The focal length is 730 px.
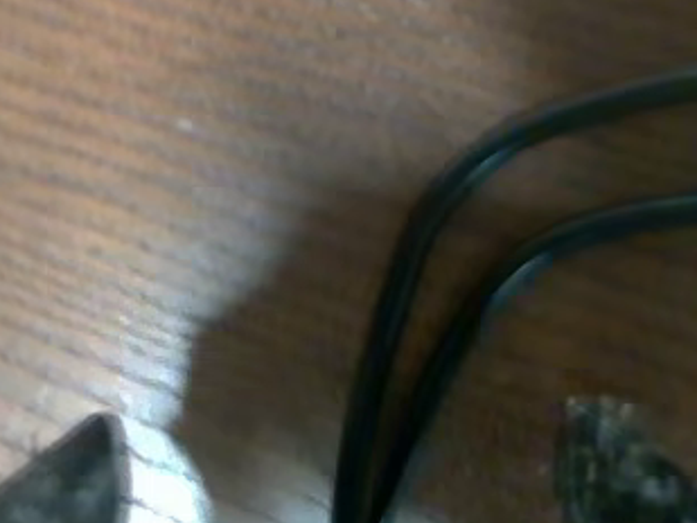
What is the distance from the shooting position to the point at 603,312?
0.102m

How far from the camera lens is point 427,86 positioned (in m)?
0.105

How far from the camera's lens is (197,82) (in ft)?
0.361

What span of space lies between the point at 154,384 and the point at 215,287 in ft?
0.059

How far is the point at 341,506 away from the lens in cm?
10.8

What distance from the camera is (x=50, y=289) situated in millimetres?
115

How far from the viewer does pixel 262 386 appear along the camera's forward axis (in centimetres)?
11.0

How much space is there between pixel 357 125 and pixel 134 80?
0.118ft

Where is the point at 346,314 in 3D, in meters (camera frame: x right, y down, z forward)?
(0.000, 0.008, 0.108)

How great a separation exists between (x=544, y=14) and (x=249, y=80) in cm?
4.4

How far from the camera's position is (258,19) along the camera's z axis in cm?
10.8

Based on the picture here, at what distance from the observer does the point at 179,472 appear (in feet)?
0.369

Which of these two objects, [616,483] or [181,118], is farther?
[181,118]

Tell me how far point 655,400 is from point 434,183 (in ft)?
0.139

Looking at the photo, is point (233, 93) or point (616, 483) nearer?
point (616, 483)

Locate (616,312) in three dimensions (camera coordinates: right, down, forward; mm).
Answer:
(37, 7, 102)

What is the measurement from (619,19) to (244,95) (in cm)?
5.4

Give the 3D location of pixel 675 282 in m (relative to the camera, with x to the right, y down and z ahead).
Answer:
(0.044, 0.003, 0.100)

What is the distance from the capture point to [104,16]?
0.112 meters

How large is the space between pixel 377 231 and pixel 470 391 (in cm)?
2.6

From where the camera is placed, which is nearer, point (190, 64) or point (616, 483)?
point (616, 483)
